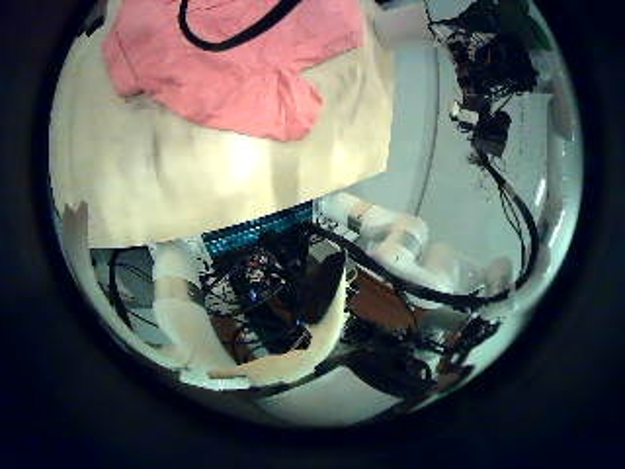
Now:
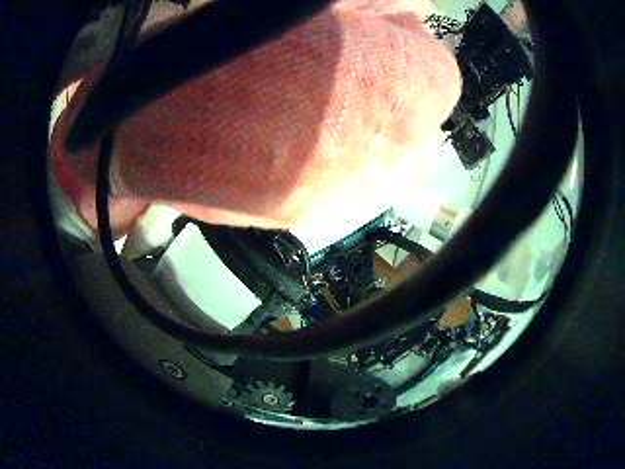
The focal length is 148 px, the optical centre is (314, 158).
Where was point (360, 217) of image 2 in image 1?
[280, 200]
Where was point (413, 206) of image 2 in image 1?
[332, 203]
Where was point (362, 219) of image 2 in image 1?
[282, 203]
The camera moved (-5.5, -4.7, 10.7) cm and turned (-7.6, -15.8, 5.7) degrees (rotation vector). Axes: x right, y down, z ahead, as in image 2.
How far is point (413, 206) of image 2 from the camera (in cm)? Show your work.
Match in image 1: (332, 203)
Lens distortion: too large to triangulate
Depth ≈ 30.4 cm
